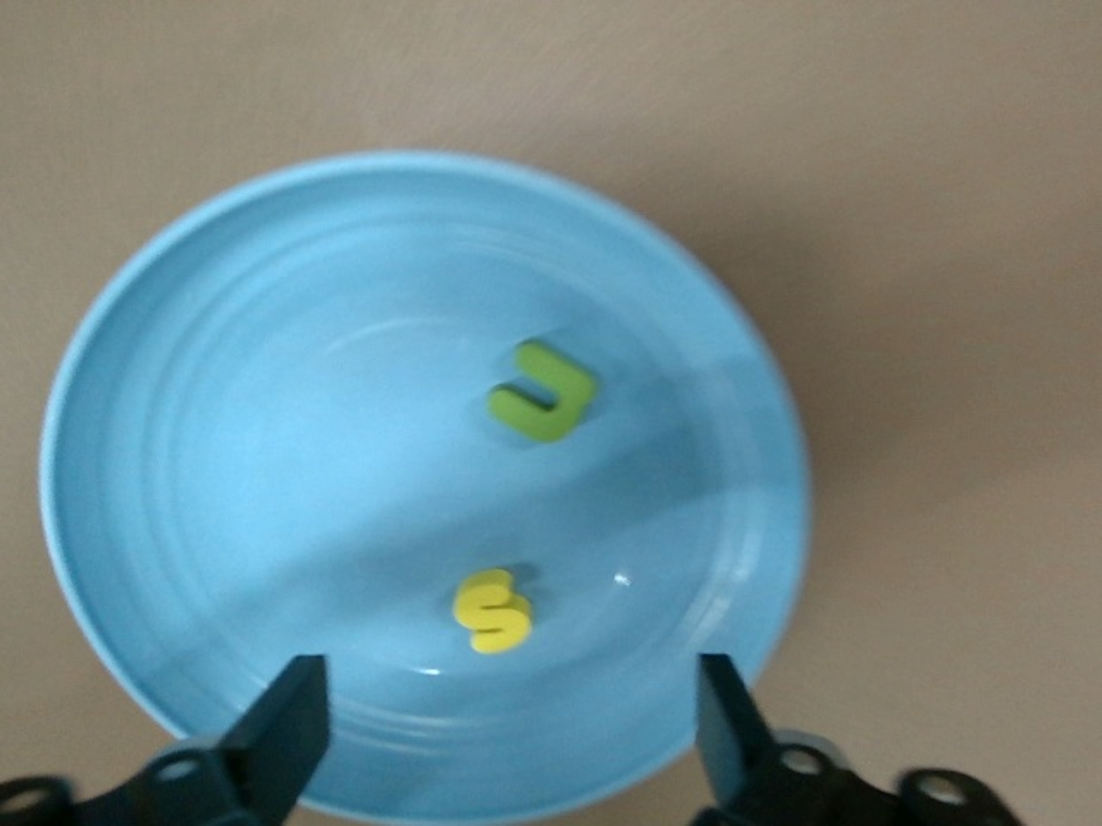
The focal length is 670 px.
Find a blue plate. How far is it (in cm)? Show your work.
Location: (260, 432)
Edge pixels: (93, 308), (762, 668)
Apparent span = sqrt((762 - 93)^2 + (668 - 308)^2) = 760 px
Real span: about 19.3 cm
Distance from the camera = focal length * real span / apparent span = 670 * 19.3 / 760 = 17.0 cm
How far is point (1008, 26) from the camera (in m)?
0.165
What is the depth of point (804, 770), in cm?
10.3
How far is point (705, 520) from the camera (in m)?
0.190
